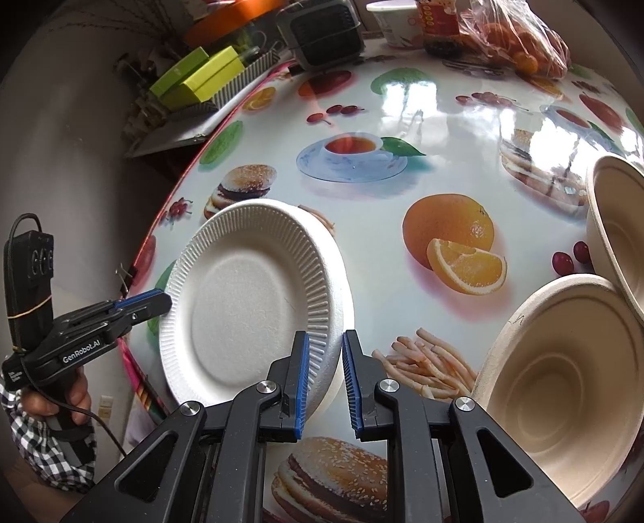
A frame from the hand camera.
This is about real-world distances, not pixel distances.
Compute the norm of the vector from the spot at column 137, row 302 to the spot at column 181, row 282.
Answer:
Roughly 1.8 inches
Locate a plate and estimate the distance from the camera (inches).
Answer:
column 249, row 305, 6.5 inches
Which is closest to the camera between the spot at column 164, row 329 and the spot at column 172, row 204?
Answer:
The spot at column 164, row 329
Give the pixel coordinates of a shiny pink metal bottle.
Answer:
Shiny pink metal bottle not visible
